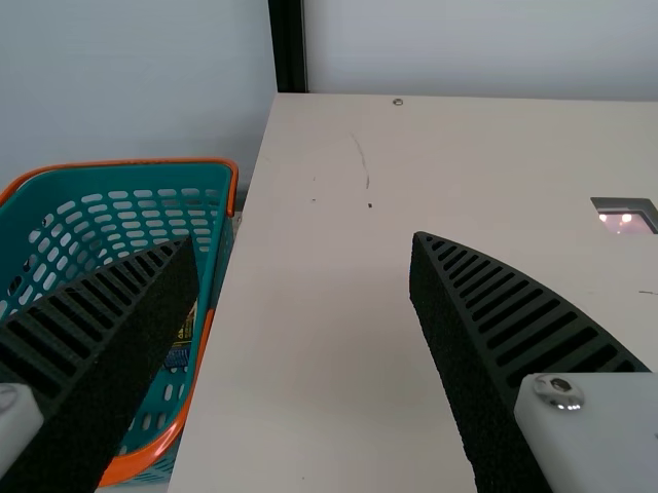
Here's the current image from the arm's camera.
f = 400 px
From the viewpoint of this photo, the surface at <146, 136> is 67 cm away.
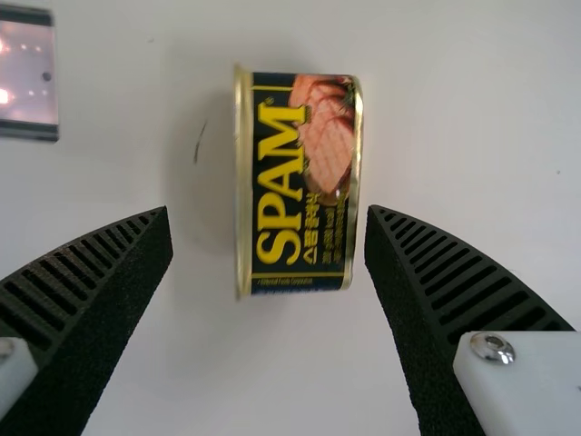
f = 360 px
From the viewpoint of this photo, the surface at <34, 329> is 7 cm away.
